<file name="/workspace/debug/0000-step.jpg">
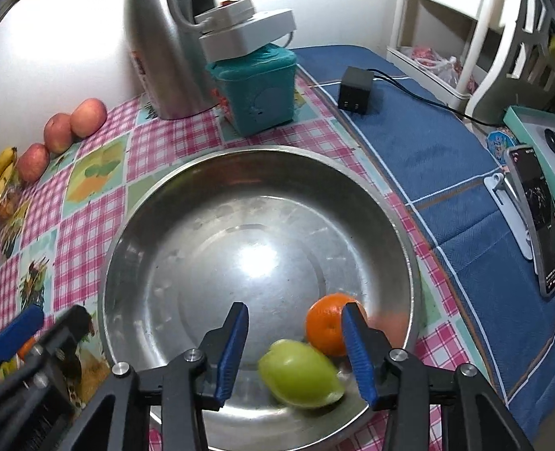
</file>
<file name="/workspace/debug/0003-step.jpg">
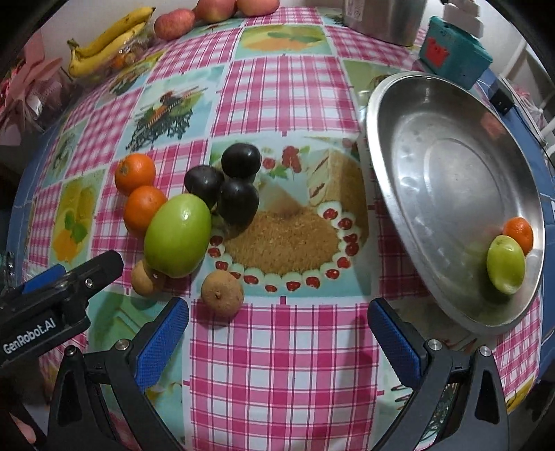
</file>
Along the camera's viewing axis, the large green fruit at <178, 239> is 10 cm out.
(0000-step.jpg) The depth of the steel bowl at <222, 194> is 21 cm.
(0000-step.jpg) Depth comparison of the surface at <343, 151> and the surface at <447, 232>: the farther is the surface at <343, 151>.
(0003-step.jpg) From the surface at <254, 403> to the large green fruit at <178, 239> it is 11 cm.
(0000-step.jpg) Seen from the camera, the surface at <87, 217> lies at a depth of 23 cm.
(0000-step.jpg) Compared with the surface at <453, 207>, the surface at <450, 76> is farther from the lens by 13 cm.
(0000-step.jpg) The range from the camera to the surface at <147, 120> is 31 cm.
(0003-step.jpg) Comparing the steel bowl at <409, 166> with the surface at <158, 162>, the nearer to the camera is the steel bowl at <409, 166>.
